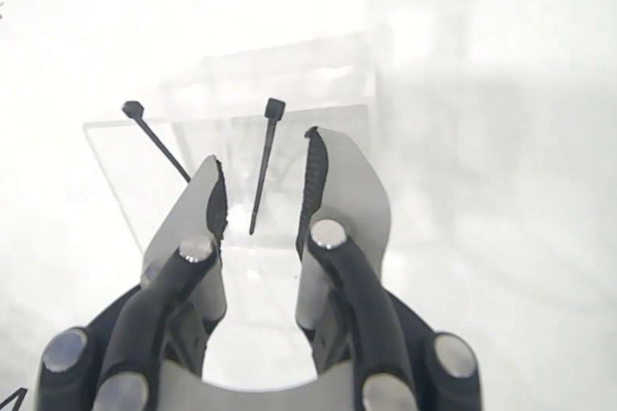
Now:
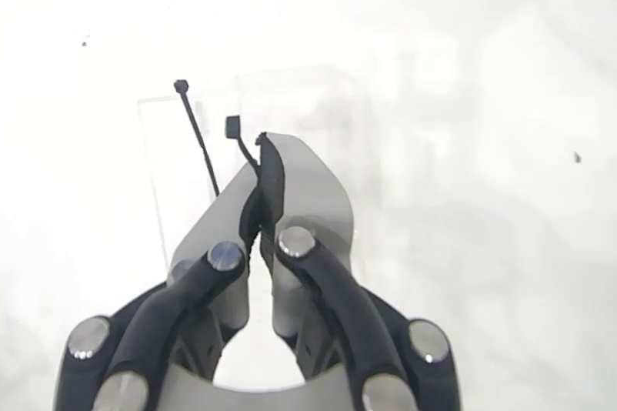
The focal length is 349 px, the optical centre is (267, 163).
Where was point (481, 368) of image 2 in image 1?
[500, 341]
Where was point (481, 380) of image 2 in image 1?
[500, 350]
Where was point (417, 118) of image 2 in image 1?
[442, 93]
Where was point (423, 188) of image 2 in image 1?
[446, 174]
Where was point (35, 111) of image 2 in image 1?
out of view
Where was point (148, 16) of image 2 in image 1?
out of view
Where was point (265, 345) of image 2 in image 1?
[275, 325]
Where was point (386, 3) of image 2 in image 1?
out of view
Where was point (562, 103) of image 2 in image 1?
out of view
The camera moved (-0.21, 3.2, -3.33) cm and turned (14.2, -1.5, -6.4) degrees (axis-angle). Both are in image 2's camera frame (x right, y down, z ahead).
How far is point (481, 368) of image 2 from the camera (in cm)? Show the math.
Same point in image 1: (500, 341)
Lens distortion: small
Corrected for the turn = (500, 341) rotated by (-14.2, 1.5, 6.4) degrees = (530, 508)
Parallax in y = 508 - 368 = 140 px
Pixels from centre = 508 - 163 = 345 px
Depth = (focal length * move down - pixels from centre * move ahead) / parallax = (349 * 3.2 - 345 * (-3.33)) / 140 = (1116.8 - (-1148.85)) / 140 = 2265.65 / 140 = 16.2 cm
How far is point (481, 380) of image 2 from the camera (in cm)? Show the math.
Same point in image 1: (500, 350)
Lens distortion: small
Corrected for the turn = (500, 350) rotated by (-14.2, 1.5, 6.4) degrees = (531, 521)
Parallax in y = 521 - 380 = 141 px
Pixels from centre = 521 - 163 = 358 px
Depth = (focal length * move down - pixels from centre * move ahead) / parallax = (349 * 3.2 - 358 * (-3.33)) / 141 = (1116.8 - (-1192.14)) / 141 = 2308.94 / 141 = 16.4 cm
